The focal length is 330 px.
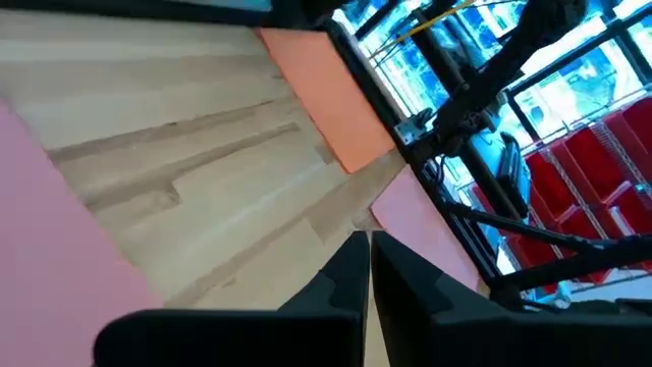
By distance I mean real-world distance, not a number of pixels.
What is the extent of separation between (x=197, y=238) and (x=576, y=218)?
2800 millimetres

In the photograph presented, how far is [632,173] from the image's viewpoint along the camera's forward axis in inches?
85.22

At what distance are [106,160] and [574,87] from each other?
127.40 inches

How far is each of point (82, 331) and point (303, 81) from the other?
1.627ft

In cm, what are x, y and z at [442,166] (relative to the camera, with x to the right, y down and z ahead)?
(27.8, -4.9, 80.7)

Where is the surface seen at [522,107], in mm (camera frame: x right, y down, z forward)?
(1658, -679, 2808)

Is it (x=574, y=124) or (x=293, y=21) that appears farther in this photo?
(x=574, y=124)

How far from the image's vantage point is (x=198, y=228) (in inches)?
13.34

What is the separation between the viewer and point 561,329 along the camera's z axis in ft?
0.116

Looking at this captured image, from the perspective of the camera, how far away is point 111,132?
1.050ft

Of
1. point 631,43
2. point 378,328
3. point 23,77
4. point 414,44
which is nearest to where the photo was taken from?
point 23,77

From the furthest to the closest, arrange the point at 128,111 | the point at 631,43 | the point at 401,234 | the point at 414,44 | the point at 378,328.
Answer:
the point at 631,43
the point at 414,44
the point at 401,234
the point at 378,328
the point at 128,111

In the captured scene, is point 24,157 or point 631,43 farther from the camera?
point 631,43

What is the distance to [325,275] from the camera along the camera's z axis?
0.071 metres

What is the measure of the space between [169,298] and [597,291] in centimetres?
314.8

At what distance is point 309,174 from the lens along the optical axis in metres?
0.506

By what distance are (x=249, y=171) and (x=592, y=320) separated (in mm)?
410

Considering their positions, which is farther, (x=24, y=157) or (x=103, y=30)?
(x=103, y=30)

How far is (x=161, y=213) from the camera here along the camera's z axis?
0.319 meters

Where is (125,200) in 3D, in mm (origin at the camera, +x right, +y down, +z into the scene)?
(-187, 12, 301)

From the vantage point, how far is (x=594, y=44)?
2.469m

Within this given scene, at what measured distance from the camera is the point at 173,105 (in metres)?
0.387

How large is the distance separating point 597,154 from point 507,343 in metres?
2.892
